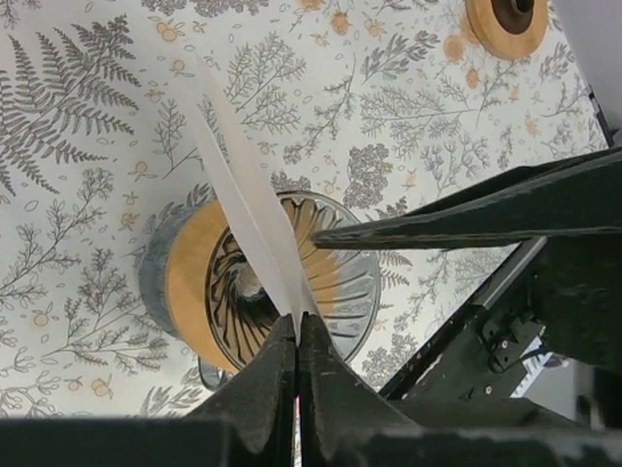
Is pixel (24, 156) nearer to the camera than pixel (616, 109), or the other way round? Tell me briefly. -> The nearer one is pixel (24, 156).
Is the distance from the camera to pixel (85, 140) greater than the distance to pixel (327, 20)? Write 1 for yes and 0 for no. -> 0
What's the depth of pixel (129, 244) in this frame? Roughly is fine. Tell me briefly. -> I'd estimate 40 cm.
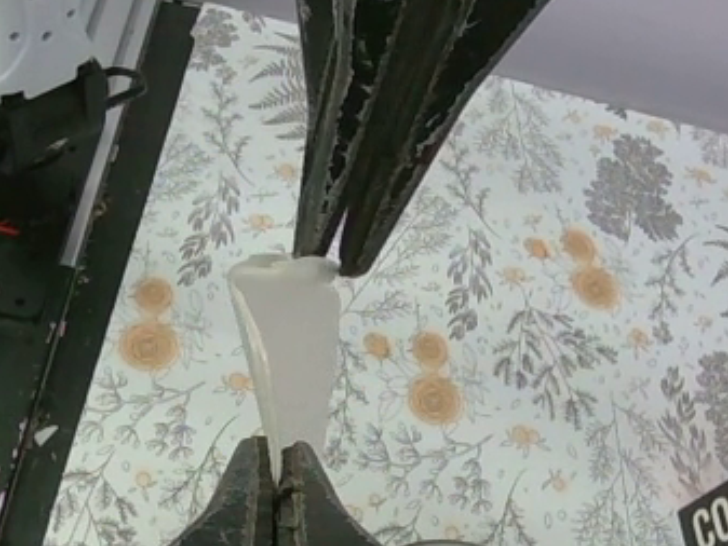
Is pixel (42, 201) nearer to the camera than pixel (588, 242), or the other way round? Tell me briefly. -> The nearer one is pixel (42, 201).
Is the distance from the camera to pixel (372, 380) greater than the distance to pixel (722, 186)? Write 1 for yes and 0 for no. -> 0
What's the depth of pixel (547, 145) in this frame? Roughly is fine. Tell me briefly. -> I'd estimate 77 cm.
